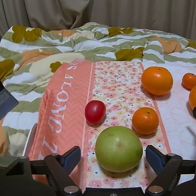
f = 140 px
the round green apple at (119, 149) width (real) (centimetres) ... 5
the round green apple at (119, 149) camera depth (centimetres) ... 13
